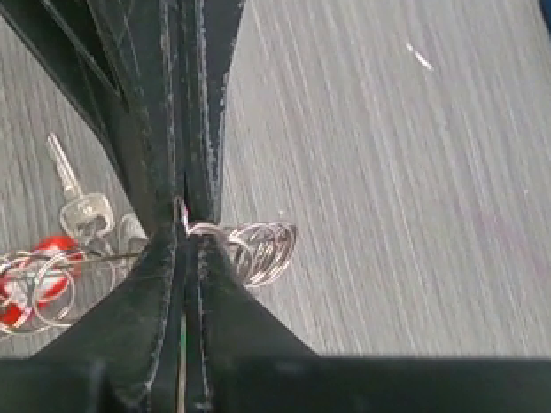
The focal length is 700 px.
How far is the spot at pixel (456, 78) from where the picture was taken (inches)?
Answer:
approximately 17.6 inches
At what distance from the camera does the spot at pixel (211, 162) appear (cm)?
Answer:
approximately 15.6 centimetres
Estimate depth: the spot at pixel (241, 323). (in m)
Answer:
approximately 0.094 metres
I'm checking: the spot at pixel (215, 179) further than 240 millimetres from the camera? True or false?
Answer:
false
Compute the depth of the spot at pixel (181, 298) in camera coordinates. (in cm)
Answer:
approximately 10.4 centimetres
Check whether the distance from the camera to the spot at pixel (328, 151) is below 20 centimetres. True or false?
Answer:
false
